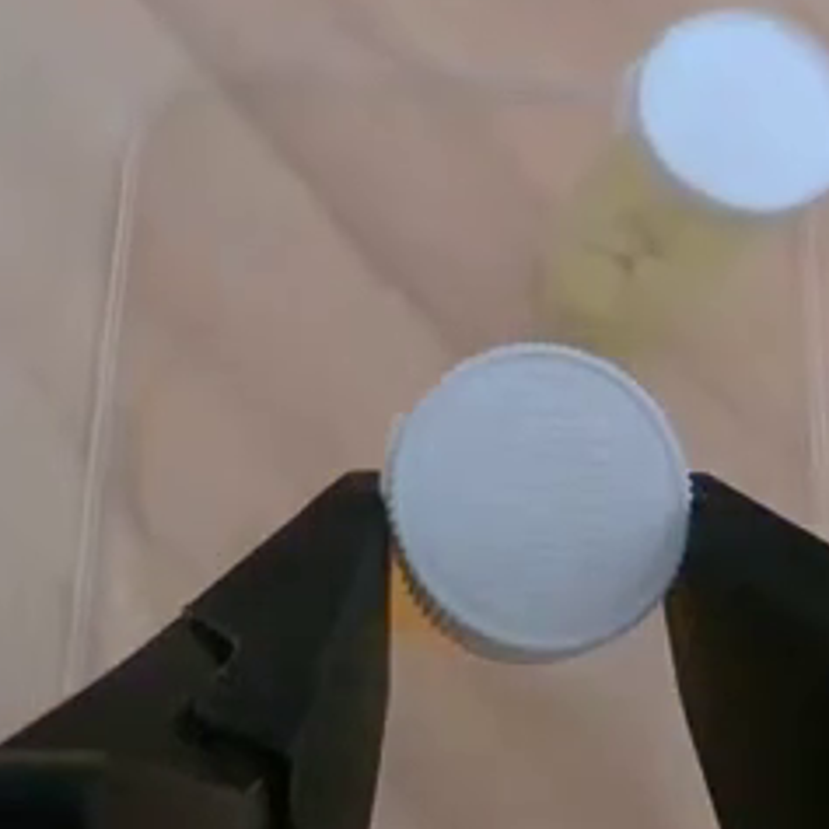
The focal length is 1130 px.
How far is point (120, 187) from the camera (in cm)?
19.0
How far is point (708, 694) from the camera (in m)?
0.091
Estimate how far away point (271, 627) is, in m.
0.072
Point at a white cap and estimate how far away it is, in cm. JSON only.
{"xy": [536, 470], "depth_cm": 8.9}
